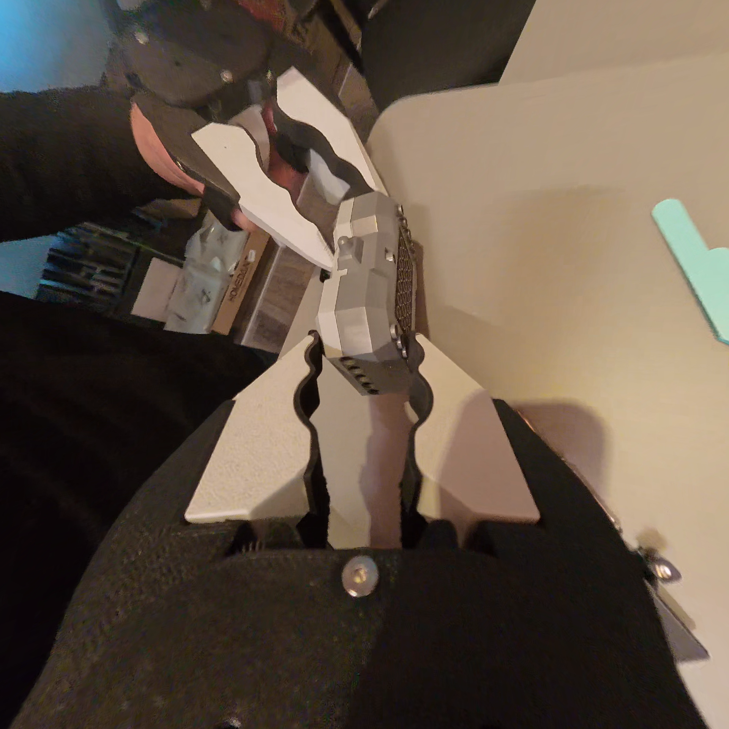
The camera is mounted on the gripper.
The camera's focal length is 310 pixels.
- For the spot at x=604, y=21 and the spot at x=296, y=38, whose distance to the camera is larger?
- The spot at x=296, y=38
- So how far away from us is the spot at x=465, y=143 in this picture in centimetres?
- 20.0 centimeters
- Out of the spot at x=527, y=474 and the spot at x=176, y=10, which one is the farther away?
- The spot at x=176, y=10
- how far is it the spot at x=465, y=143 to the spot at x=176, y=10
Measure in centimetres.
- 17.3 centimeters
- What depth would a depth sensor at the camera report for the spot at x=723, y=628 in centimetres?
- 10.9 centimeters
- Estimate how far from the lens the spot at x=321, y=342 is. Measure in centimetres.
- 12.9 centimeters
